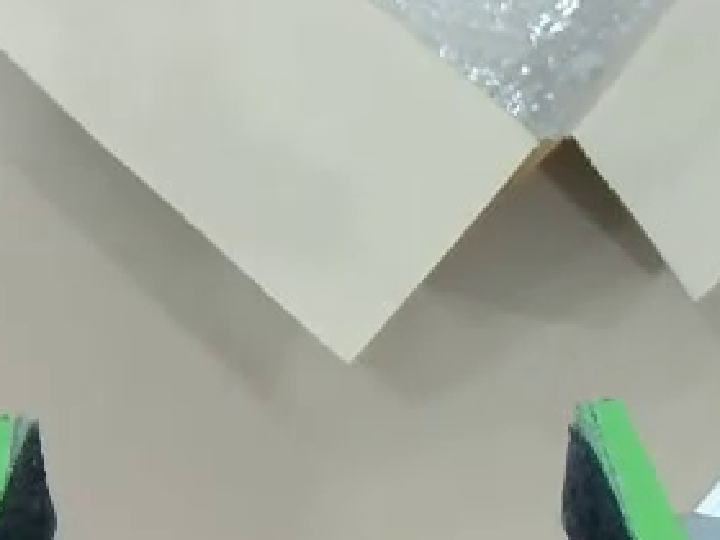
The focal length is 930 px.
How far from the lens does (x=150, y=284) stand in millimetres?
469

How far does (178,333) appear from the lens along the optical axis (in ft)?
1.533

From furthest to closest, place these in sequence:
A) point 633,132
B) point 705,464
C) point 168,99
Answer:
1. point 705,464
2. point 168,99
3. point 633,132

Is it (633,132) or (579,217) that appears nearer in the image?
(633,132)

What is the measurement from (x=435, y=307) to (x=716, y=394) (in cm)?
15.4

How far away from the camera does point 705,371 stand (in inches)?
18.12

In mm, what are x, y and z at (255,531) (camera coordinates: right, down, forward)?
(-51, 133, 461)

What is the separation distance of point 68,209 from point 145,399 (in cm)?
10.7

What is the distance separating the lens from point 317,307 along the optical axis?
411mm

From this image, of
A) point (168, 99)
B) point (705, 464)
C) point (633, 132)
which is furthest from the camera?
point (705, 464)

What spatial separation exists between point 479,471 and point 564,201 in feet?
0.467

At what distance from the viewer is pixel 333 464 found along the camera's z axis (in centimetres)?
46.2

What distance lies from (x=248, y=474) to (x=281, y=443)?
2.3cm

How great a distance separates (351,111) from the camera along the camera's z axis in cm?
38.6

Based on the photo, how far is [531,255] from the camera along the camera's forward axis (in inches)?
18.36

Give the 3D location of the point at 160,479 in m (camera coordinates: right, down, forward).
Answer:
(-0.100, 0.108, 0.463)

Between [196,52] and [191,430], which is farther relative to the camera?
[191,430]

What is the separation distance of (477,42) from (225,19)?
0.451 feet

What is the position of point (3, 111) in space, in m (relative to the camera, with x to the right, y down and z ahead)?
(-0.193, -0.084, 0.477)

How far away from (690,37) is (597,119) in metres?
0.059

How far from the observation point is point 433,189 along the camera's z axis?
384 millimetres

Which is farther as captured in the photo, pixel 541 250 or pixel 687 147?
pixel 541 250

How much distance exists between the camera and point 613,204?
1.531ft
